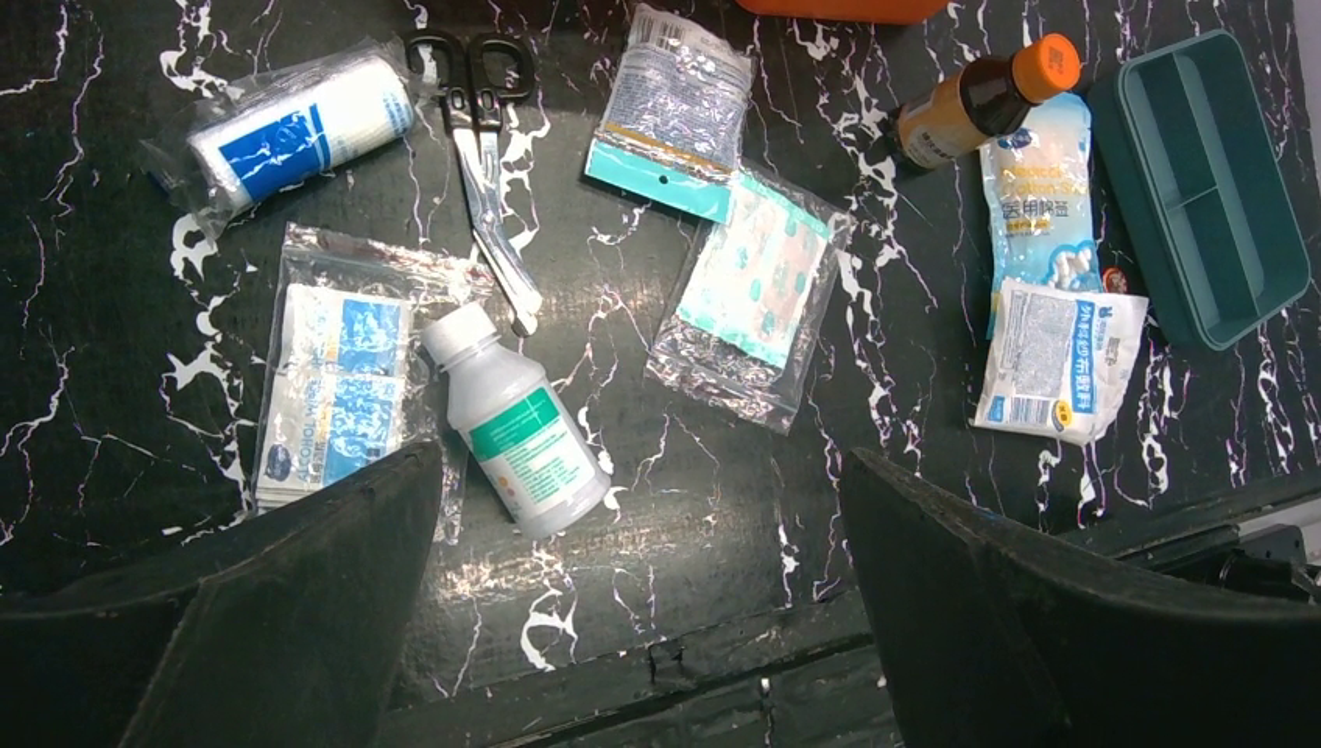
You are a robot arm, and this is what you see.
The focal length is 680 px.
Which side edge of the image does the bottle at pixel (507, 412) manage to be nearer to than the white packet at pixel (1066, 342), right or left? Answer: left
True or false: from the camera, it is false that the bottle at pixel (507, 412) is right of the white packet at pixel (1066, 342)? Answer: true
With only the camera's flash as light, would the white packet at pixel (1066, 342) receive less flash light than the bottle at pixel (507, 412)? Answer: yes
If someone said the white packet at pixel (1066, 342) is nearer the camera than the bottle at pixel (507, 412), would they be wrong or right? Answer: wrong
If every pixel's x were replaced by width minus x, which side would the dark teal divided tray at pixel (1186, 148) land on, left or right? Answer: left
